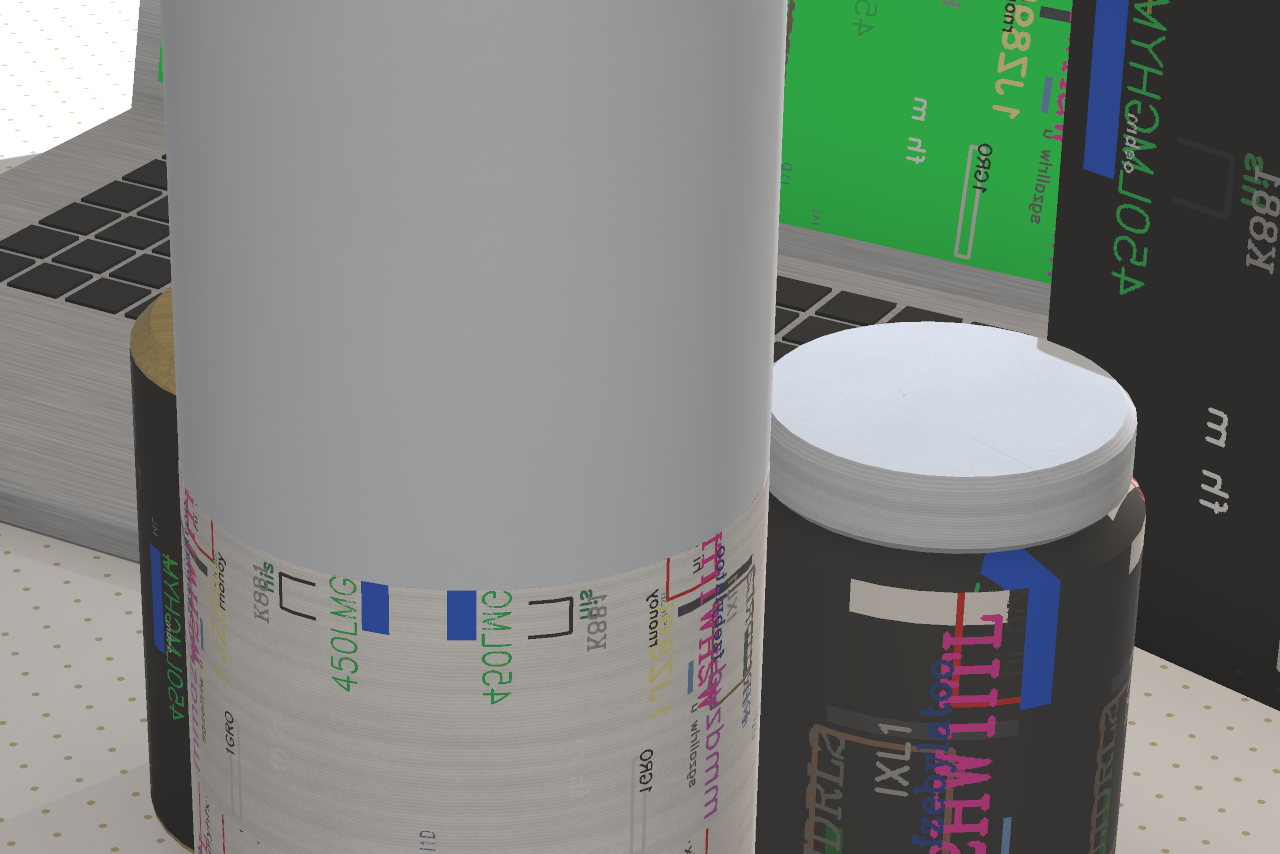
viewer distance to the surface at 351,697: 50.5 cm
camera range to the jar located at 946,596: 62.0 cm
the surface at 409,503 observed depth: 48.9 cm
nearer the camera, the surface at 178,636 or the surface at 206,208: the surface at 206,208
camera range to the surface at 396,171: 46.8 cm
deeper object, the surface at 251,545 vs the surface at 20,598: the surface at 20,598
